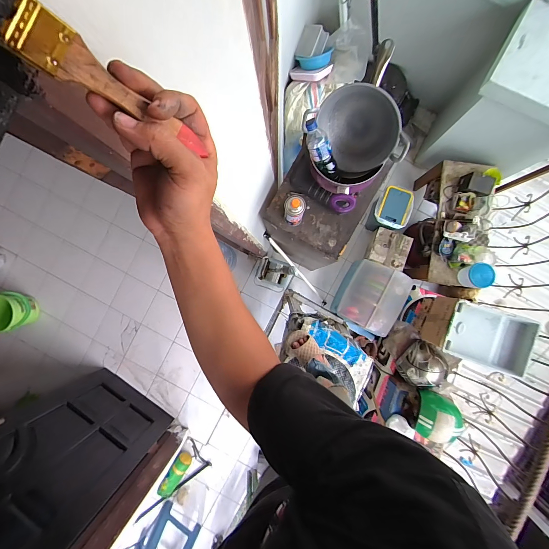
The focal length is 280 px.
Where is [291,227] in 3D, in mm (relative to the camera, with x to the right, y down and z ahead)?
(62, -174, 1058)

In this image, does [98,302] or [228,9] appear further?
[98,302]

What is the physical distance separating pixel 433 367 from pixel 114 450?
2027 millimetres

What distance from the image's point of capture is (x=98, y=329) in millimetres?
2215

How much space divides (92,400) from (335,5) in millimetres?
2908

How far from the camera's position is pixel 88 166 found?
1.506 ft

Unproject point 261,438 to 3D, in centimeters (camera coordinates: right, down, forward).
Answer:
(-1.5, 17.8, 30.6)

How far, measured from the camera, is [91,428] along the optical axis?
1696 millimetres

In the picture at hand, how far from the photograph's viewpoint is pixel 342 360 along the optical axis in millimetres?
1240

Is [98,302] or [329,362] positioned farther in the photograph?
[98,302]

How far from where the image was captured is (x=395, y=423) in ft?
5.948

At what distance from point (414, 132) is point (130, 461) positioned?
307.0 centimetres

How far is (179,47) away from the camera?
342 millimetres

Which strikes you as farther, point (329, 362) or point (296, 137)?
point (296, 137)

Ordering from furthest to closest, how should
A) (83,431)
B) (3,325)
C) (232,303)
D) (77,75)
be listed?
1. (3,325)
2. (83,431)
3. (232,303)
4. (77,75)

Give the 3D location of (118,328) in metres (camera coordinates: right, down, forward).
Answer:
(-1.223, 0.421, 2.216)

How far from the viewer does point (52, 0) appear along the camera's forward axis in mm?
194

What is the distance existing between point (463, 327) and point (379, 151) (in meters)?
1.203

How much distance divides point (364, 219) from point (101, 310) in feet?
6.977

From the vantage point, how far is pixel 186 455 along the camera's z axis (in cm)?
221.8

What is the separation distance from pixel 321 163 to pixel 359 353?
0.804 metres

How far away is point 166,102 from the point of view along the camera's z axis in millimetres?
196

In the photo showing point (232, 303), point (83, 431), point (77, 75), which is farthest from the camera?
point (83, 431)
